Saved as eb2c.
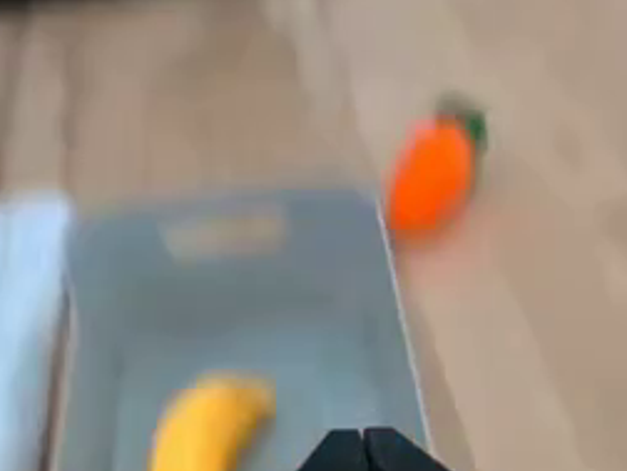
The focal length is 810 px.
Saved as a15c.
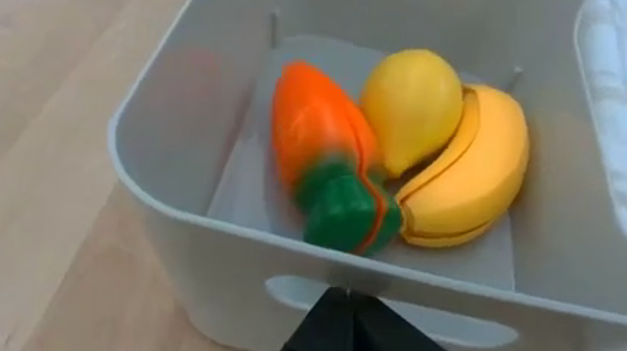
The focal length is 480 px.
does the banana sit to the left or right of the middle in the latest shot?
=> right
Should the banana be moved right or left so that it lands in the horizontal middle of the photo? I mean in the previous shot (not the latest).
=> right
